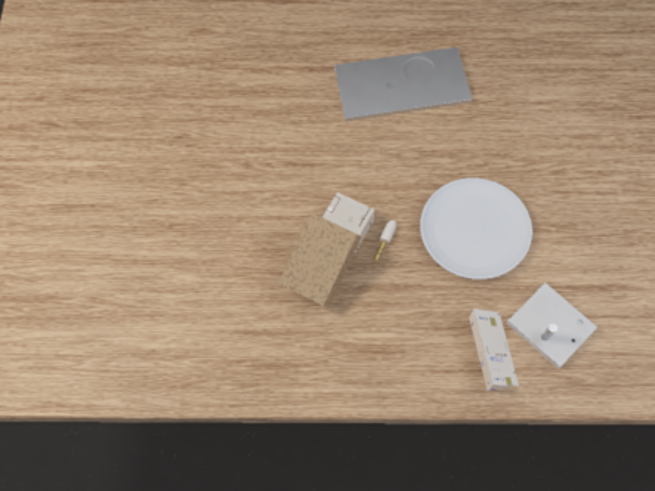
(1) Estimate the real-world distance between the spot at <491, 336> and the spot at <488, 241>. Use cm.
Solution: around 13.7 centimetres
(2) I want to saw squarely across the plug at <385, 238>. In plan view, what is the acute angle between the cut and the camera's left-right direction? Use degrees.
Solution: around 28°
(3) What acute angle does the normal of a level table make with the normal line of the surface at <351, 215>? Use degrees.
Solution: around 0°
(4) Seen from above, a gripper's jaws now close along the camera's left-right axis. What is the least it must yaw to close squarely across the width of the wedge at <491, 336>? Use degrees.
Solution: around 6°
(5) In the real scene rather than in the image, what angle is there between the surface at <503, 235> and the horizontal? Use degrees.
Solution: around 0°
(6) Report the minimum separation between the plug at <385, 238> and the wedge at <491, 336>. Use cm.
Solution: around 13.8 centimetres
